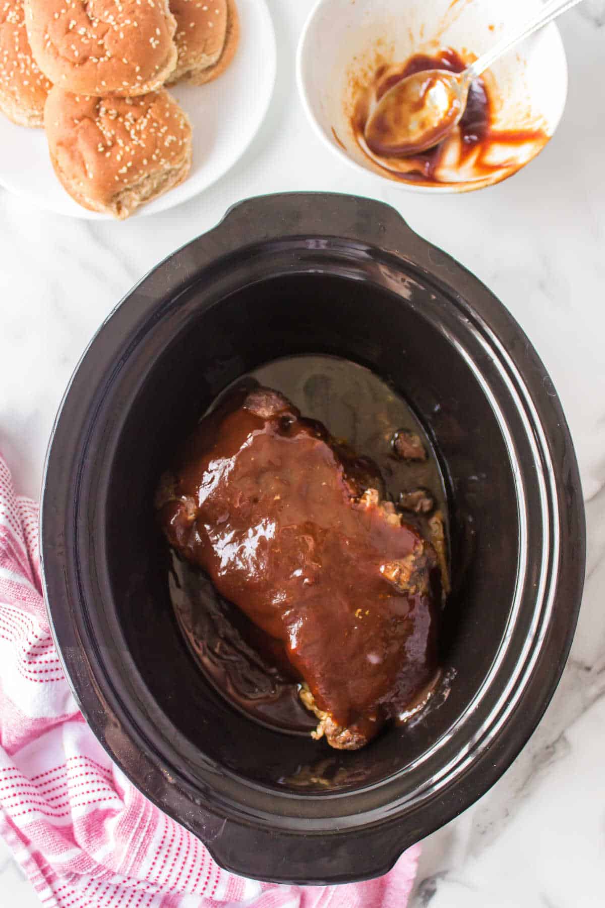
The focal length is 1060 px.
Estimate the actual length of the spoon bowl near <416, 113>. Answer: 7.1 cm
Width across the spoon bowl near <416, 113>, please. Answer: 4.1 cm
Estimate the distance from the camera to the sesame seed hamburger bun near <117, 148>. Answer: 59.4 cm
Grasp planning: width of the sesame seed hamburger bun near <117, 148>? Answer: 8.0 cm
What's the actual width across the ceramic crock interior? Answer: 21.6 cm
